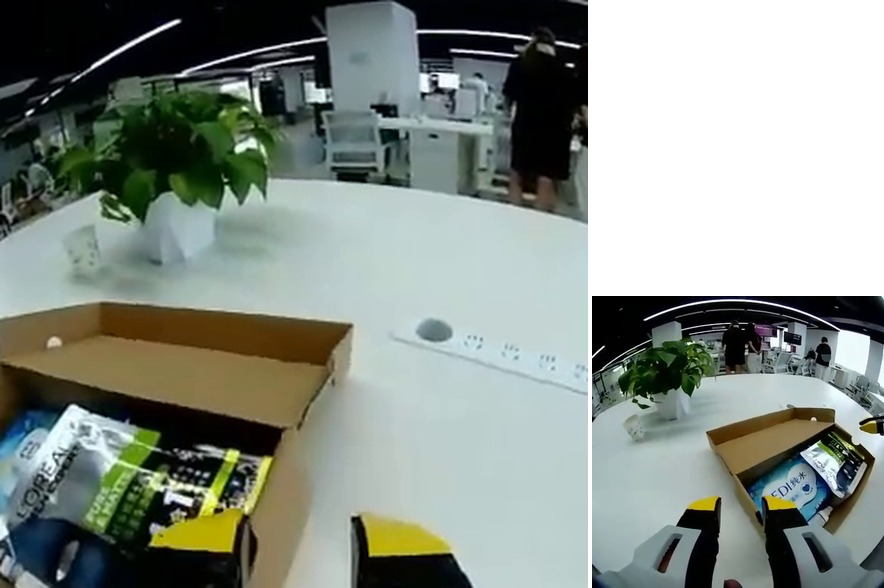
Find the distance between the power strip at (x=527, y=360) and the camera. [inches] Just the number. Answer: 13.2
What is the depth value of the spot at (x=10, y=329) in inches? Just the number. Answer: 11.5
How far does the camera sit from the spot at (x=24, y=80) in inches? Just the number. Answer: 156.1
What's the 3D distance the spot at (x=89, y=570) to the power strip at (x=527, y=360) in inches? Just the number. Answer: 15.9
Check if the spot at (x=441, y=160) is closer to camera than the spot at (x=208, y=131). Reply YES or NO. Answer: NO
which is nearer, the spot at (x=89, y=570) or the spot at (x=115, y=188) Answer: spot at (x=89, y=570)
